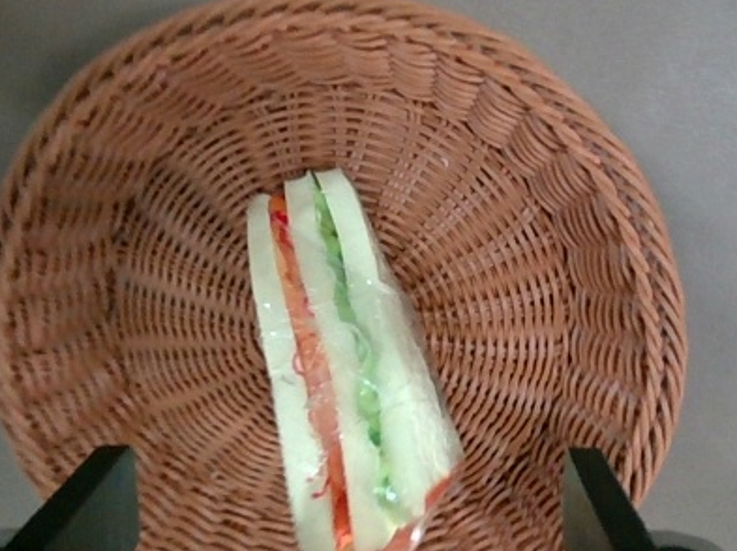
| the sandwich offset from gripper (L/R) | 1.3 cm left |
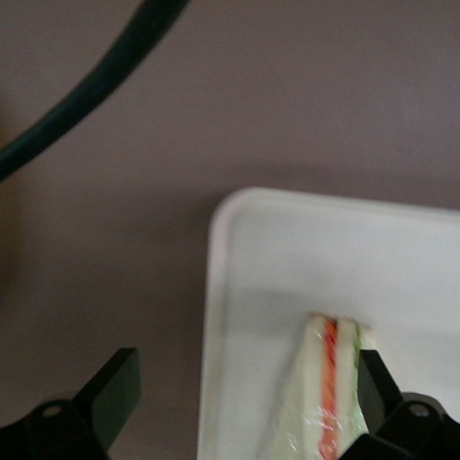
| the sandwich located at x=327, y=393 offset from gripper (L/R) | 4.7 cm right |
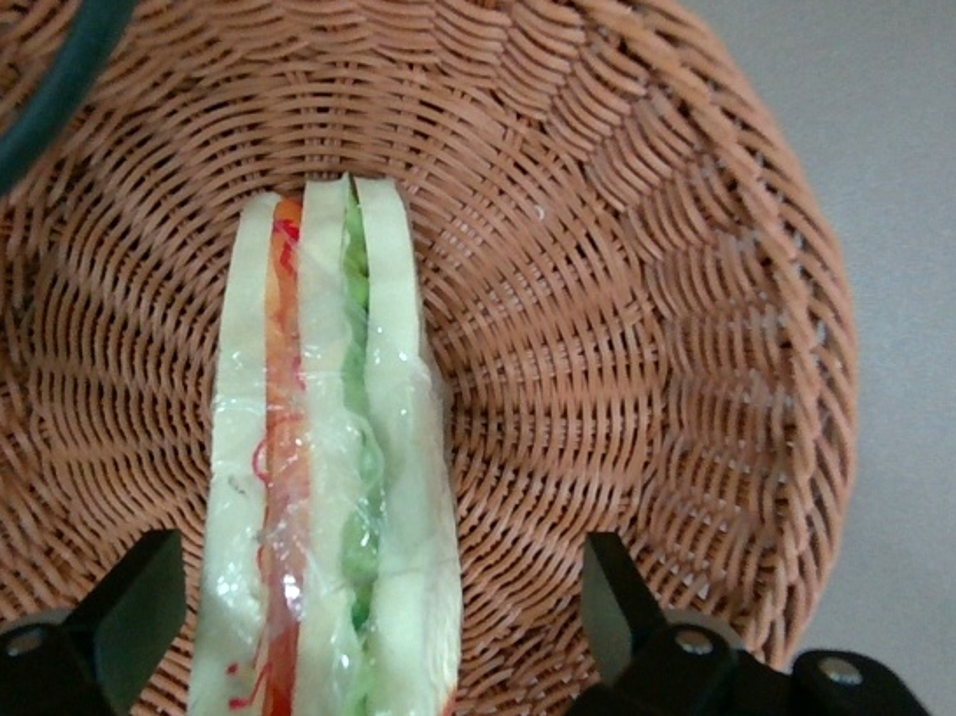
| the wrapped wedge sandwich offset from gripper (L/R) | 1.2 cm left |
